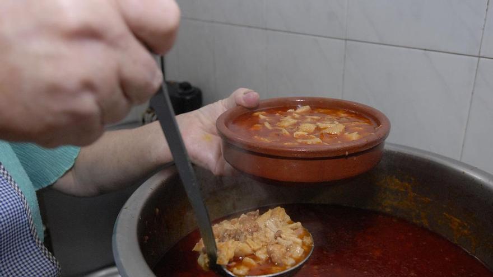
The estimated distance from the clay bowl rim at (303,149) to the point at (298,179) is 1.3 in.
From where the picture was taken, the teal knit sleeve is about 30.1 in away.
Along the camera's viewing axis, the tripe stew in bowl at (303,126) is 26.3 in out.
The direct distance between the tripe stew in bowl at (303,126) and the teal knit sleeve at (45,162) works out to 12.2 in.
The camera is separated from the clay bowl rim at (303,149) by 23.9 in.
